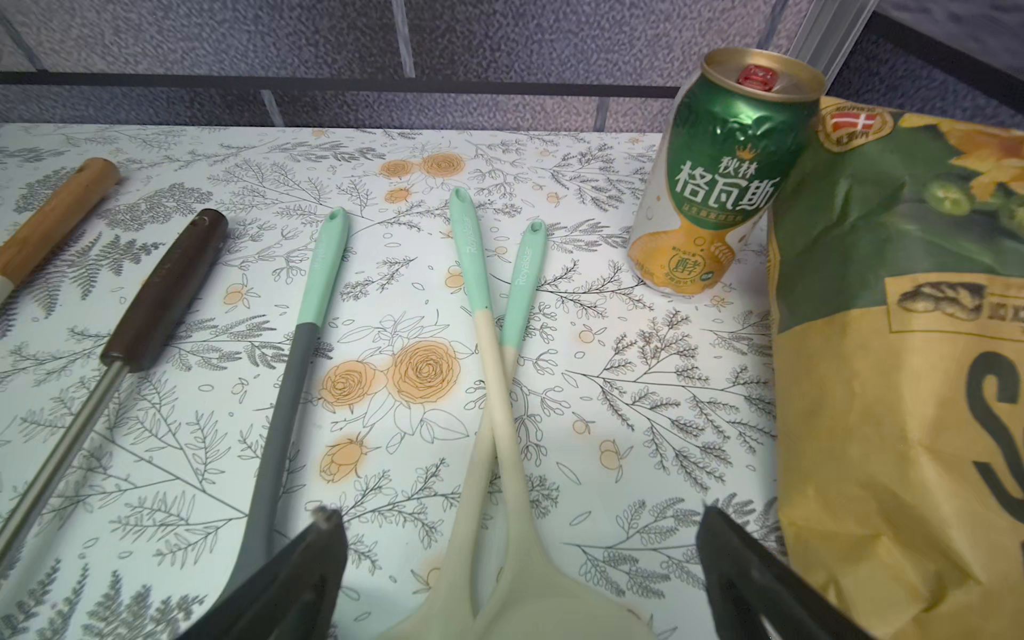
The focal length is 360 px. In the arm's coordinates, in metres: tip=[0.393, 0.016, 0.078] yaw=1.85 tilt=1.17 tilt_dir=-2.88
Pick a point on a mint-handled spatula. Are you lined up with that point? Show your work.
Mint-handled spatula: pixel (442, 618)
Going straight down, the gripper lands at: (515, 567)
Gap right in the picture ≈ -0.027 m
Gap up in the picture ≈ -0.015 m
Picture right, in the arm's axes = (cos(yaw), sin(yaw)) = (cos(1.85), sin(1.85)) = (-0.276, 0.961)
Picture up, in the arm's axes = (-sin(yaw), cos(yaw)) = (-0.961, -0.276)
Move = gap right × picture right + gap up × picture up = -0.027 × (-0.276, 0.961) + (-0.015) × (-0.961, -0.276) = (0.022, -0.022) m
New position = tip + move = (0.393, 0.016) + (0.022, -0.022) = (0.415, -0.006) m
Length of the move = √(0.022² + (-0.022)²) = 0.031 m
Lined up (within 0.02 m)? 0.031 ≥ 0.02, so no
